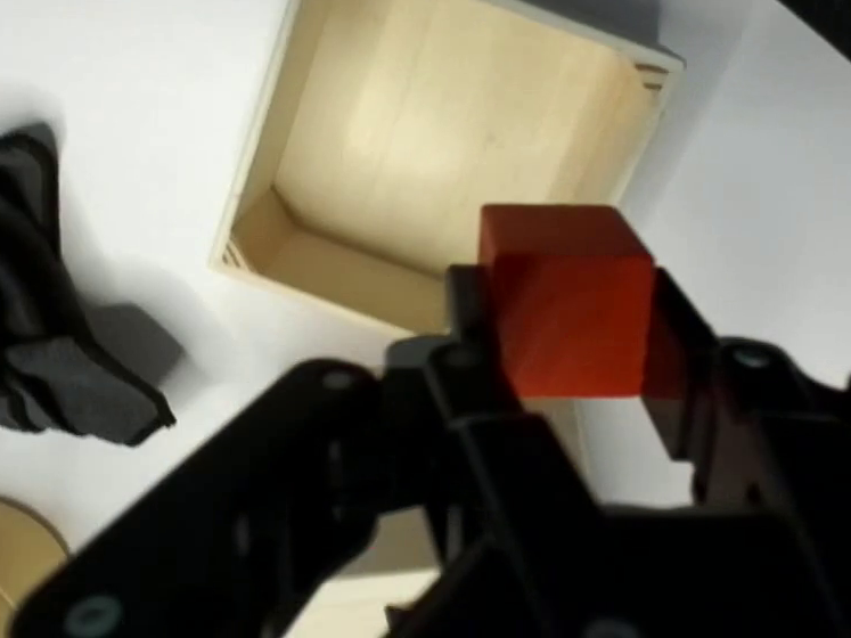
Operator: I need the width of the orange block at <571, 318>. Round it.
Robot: 3 centimeters
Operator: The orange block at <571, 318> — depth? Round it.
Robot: 16 centimeters
